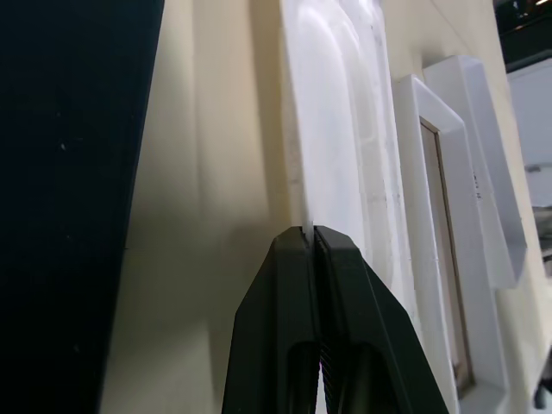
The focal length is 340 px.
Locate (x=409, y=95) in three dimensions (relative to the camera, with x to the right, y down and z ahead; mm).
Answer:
(68, -58, 173)

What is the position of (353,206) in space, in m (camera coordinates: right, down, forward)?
(0.033, -0.001, 0.145)

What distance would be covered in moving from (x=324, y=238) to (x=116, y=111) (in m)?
0.057

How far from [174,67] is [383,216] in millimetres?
103

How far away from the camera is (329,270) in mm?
72

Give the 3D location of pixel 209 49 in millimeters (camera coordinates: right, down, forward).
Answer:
(-22, -52, 110)

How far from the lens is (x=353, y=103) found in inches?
6.24

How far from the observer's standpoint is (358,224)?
0.145 meters

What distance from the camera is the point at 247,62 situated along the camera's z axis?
12.1 centimetres

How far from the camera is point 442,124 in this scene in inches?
10.21

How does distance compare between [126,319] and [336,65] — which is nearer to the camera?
[126,319]

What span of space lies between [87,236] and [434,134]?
0.265m

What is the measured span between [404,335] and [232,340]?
0.103ft

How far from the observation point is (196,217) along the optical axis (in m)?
0.095

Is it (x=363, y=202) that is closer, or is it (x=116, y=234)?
(x=116, y=234)

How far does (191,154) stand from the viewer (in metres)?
0.098

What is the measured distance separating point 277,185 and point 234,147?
2.0cm

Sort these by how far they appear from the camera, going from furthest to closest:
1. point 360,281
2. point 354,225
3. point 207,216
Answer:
1. point 354,225
2. point 207,216
3. point 360,281

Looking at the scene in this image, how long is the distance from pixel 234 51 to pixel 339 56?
0.198 feet

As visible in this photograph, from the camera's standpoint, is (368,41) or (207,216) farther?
(368,41)

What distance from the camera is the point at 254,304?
0.067 m

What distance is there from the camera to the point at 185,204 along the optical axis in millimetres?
93

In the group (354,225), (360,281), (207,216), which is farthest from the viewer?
(354,225)
